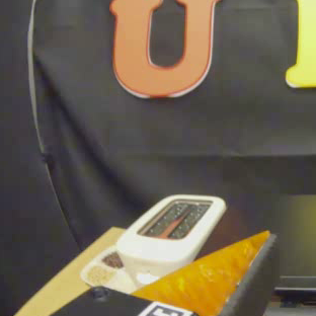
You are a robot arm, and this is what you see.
* **d_depth(pixel (110, 238), pixel (298, 104)) (m):** 0.174
* **pixel (96, 40) camera distance (m):** 0.845
* **camera proximity pixel (188, 68) vs pixel (130, 163):** pixel (188, 68)
* **pixel (163, 85) depth (from camera) (m):** 0.774
